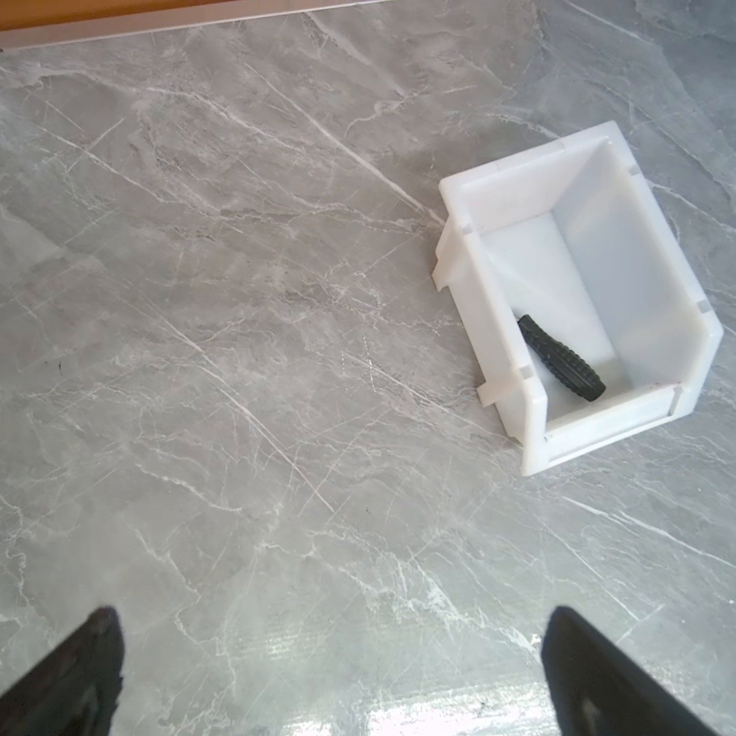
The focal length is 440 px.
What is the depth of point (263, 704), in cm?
29.3
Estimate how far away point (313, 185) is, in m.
0.364
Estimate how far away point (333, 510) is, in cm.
31.5
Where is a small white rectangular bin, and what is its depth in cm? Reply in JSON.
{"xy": [557, 245], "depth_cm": 34.7}
